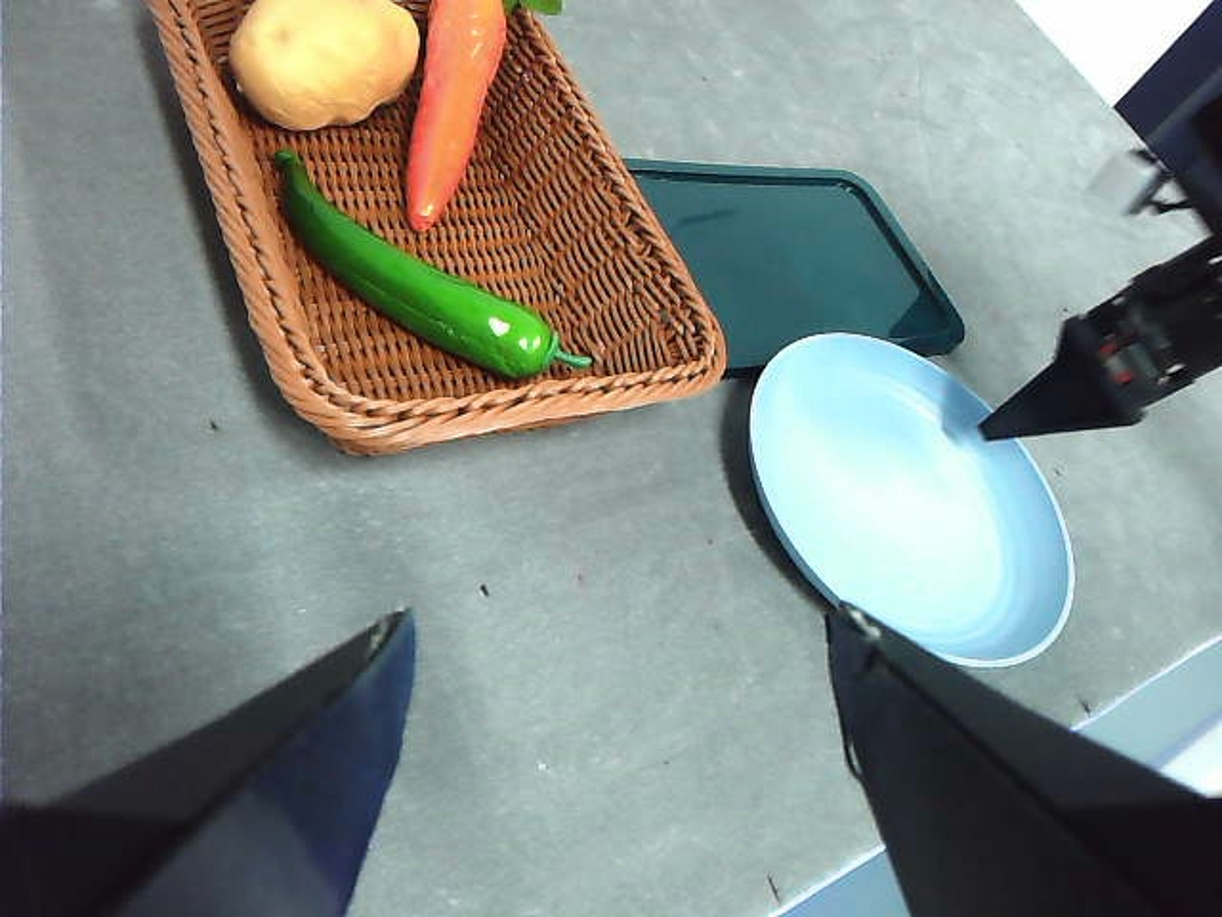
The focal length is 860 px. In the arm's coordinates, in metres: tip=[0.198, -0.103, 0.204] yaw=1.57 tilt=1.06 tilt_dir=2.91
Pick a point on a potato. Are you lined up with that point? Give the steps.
Potato: pixel (319, 58)
Where the gripper would land if lowered vertically: (397, 894)
Offset right in the picture ≈ -0.095 m
Offset up in the picture ≈ 0.317 m
Picture right, in the arm's axes = (cos(yaw), sin(yaw)) = (cos(1.57), sin(1.57)) = (0.001, 1.000)
Picture up, in the arm's axes = (-sin(yaw), cos(yaw)) = (-1.000, 0.001)
Move = offset right × picture right + offset up × picture up = -0.095 × (0.001, 1.000) + 0.317 × (-1.000, 0.001) = (-0.317, -0.095) m
Goal = tip + move = (0.198, -0.103) + (-0.317, -0.095) = (-0.119, -0.198) m
Distance to move = √((-0.317)² + (-0.095)²) = 0.331 m
Lined up (within 0.02 m)? 0.331 ≥ 0.02, so no
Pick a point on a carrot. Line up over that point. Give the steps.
Carrot: pixel (455, 106)
Where the gripper would land if lowered vertically: (397, 894)
Offset right in the picture ≈ -0.034 m (measured parallel to the ground, though from here the point appears right of the landing spot)
Offset up in the picture ≈ 0.329 m
Picture right, in the arm's axes = (cos(yaw), sin(yaw)) = (cos(1.57), sin(1.57)) = (0.001, 1.000)
Picture up, in the arm's axes = (-sin(yaw), cos(yaw)) = (-1.000, 0.001)
Move = offset right × picture right + offset up × picture up = -0.034 × (0.001, 1.000) + 0.329 × (-1.000, 0.001) = (-0.329, -0.034) m
Goal = tip + move = (0.198, -0.103) + (-0.329, -0.034) = (-0.131, -0.137) m
Distance to move = √((-0.329)² + (-0.034)²) = 0.331 m
Lined up before moving (within 0.02 m)? 0.331 ≥ 0.02, so no
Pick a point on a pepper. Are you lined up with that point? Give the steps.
Pepper: pixel (411, 287)
Where the gripper would land if lowered vertically: (397, 894)
Offset right in the picture ≈ -0.036 m
Offset up in the picture ≈ 0.223 m
Picture right, in the arm's axes = (cos(yaw), sin(yaw)) = (cos(1.57), sin(1.57)) = (0.001, 1.000)
Picture up, in the arm's axes = (-sin(yaw), cos(yaw)) = (-1.000, 0.001)
Move = offset right × picture right + offset up × picture up = -0.036 × (0.001, 1.000) + 0.223 × (-1.000, 0.001) = (-0.223, -0.036) m
Goal = tip + move = (0.198, -0.103) + (-0.223, -0.036) = (-0.025, -0.139) m
Distance to move = √((-0.223)² + (-0.036)²) = 0.226 m
Lined up (within 0.02 m)? 0.226 ≥ 0.02, so no
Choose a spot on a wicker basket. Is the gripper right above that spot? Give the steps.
Wicker basket: pixel (629, 335)
Where the gripper would land if lowered vertically: (397, 894)
Offset right in the picture ≈ 0.064 m
Offset up in the picture ≈ 0.234 m
Picture right, in the arm's axes = (cos(yaw), sin(yaw)) = (cos(1.57), sin(1.57)) = (0.001, 1.000)
Picture up, in the arm's axes = (-sin(yaw), cos(yaw)) = (-1.000, 0.001)
Move = offset right × picture right + offset up × picture up = 0.064 × (0.001, 1.000) + 0.234 × (-1.000, 0.001) = (-0.234, 0.064) m
Goal = tip + move = (0.198, -0.103) + (-0.234, 0.064) = (-0.036, -0.039) m
Distance to move = √((-0.234)² + 0.064²) = 0.243 m
Lined up (within 0.02 m)? 0.243 ≥ 0.02, so no
